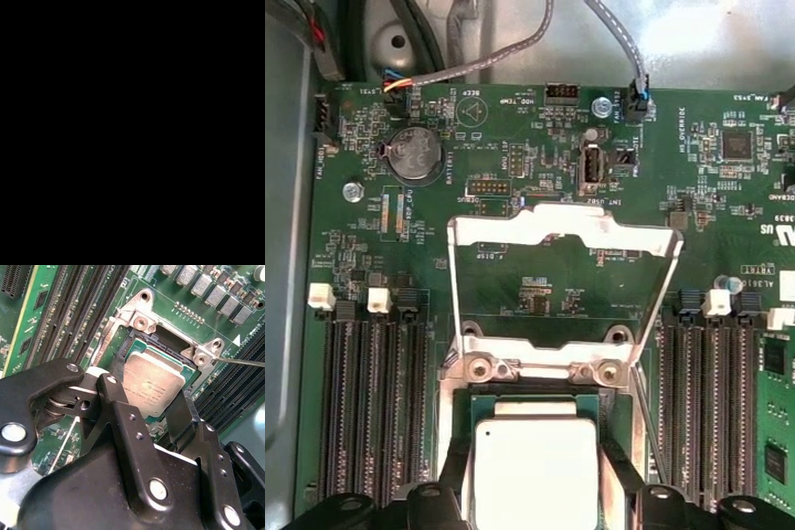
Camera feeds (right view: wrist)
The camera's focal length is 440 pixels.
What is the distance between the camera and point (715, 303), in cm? 14.7 centimeters
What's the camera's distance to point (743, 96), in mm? 172 millimeters
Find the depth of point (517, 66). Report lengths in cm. 18.5 centimeters
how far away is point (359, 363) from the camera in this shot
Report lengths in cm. 15.7 centimeters
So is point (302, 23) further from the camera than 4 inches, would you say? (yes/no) yes
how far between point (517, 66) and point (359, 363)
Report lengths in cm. 13.6 centimeters
